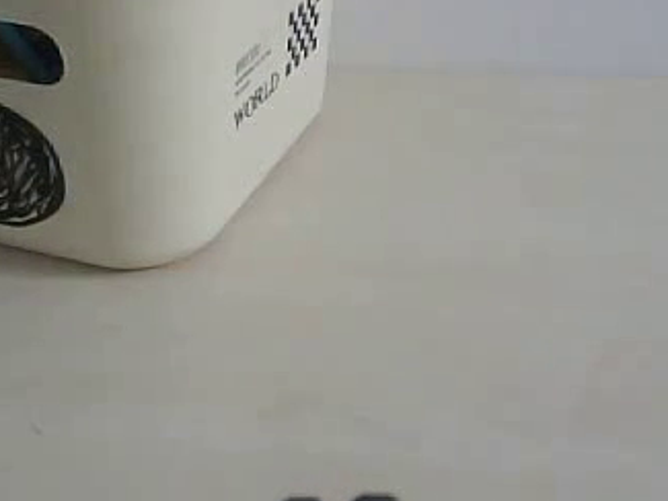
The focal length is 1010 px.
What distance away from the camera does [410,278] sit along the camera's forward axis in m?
0.468

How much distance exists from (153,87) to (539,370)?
0.194m

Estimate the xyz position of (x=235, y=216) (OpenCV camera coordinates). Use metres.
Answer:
(-0.050, -0.017, 0.511)

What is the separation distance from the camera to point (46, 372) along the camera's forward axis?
0.406m

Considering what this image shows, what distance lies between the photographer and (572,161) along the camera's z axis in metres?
0.571

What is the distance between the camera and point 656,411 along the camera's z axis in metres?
0.391

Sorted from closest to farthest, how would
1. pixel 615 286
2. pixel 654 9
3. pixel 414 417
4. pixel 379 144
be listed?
pixel 414 417
pixel 615 286
pixel 379 144
pixel 654 9

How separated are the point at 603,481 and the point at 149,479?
0.532 ft

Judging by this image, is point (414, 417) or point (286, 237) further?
point (286, 237)

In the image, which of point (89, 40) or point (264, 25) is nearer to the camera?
point (89, 40)

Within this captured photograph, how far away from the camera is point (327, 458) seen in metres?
0.368

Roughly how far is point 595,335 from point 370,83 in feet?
0.917

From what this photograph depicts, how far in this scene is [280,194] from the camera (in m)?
0.532

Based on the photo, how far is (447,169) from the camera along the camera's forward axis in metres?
0.558

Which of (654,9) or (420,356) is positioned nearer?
(420,356)

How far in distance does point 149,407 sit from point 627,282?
0.227 metres

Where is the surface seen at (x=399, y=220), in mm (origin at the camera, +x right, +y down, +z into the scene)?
(33, -15, 511)

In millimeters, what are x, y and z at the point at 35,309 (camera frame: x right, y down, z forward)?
(-129, 26, 441)

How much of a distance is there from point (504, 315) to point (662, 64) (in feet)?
1.000

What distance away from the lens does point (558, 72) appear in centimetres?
67.4

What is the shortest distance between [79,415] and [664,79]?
46.1 cm

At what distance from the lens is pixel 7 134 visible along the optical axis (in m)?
0.434

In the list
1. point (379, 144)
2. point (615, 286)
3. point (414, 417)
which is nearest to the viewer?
point (414, 417)
